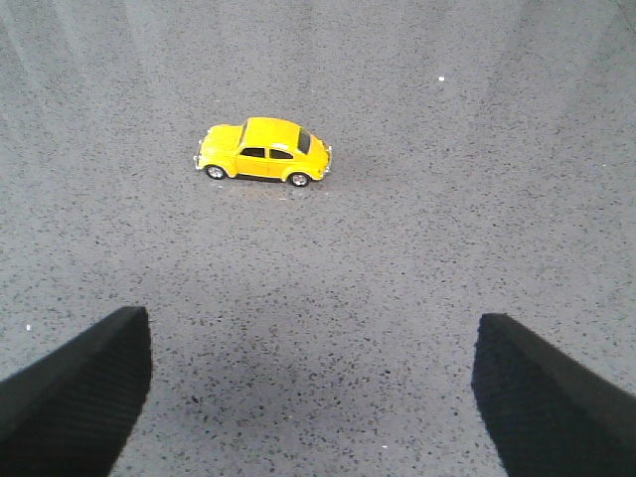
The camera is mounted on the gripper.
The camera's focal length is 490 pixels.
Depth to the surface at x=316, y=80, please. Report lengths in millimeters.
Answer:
492mm
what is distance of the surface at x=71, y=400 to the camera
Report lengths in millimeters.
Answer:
79mm
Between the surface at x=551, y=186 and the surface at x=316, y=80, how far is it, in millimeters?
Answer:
240mm
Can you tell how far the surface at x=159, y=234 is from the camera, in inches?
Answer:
14.5in
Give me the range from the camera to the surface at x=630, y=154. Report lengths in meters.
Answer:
0.441m
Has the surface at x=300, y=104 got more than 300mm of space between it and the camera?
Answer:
yes
